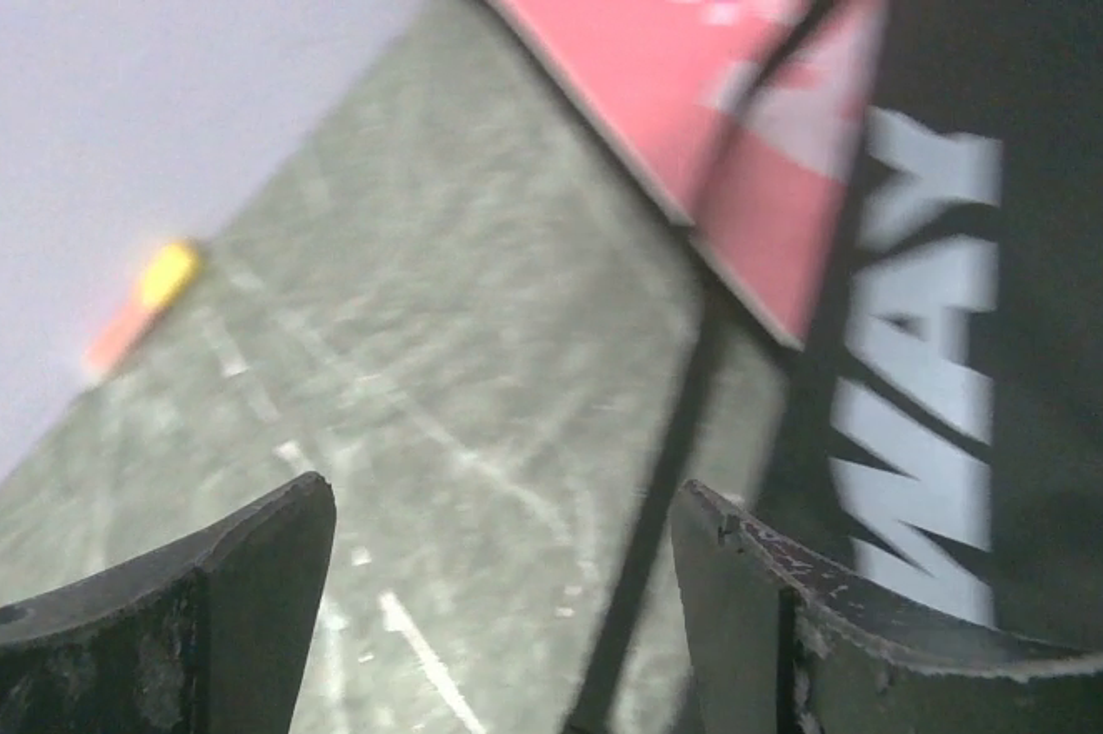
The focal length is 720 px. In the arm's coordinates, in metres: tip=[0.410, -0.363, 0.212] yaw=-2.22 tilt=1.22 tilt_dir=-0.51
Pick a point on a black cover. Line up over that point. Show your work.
Black cover: pixel (1010, 420)
Going straight down, the gripper lands at: (667, 567)
Error right in the image ~ 0.106 m
Error up in the image ~ 0.019 m
Image right, in the arm's axes = (cos(yaw), sin(yaw)) = (cos(-2.22), sin(-2.22)) = (-0.605, -0.797)
Image up, in the arm's axes = (-sin(yaw), cos(yaw)) = (0.797, -0.605)
Move = error right * image right + error up * image up = 0.106 * (-0.605, -0.797) + 0.019 * (0.797, -0.605) = (-0.049, -0.096) m
Target = tip + move = (0.410, -0.363) + (-0.049, -0.096) = (0.361, -0.459) m
Length of the move = sqrt((-0.049)**2 + (-0.096)**2) = 0.108 m
Lined up to begin with (within 0.02 m)? 0.108 >= 0.02, so no
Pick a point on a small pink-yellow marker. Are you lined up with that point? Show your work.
Small pink-yellow marker: pixel (170, 273)
Going straight down, the gripper lands at: (667, 567)
Error right in the image ~ -0.314 m
Error up in the image ~ 0.195 m
Image right, in the arm's axes = (cos(yaw), sin(yaw)) = (cos(-2.22), sin(-2.22)) = (-0.605, -0.797)
Image up, in the arm's axes = (-sin(yaw), cos(yaw)) = (0.797, -0.605)
Move = error right * image right + error up * image up = -0.314 * (-0.605, -0.797) + 0.195 * (0.797, -0.605) = (0.345, 0.132) m
Target = tip + move = (0.410, -0.363) + (0.345, 0.132) = (0.755, -0.231) m
Length of the move = sqrt(0.345**2 + 0.132**2) = 0.369 m
Lined up (within 0.02 m)? 0.369 >= 0.02, so no
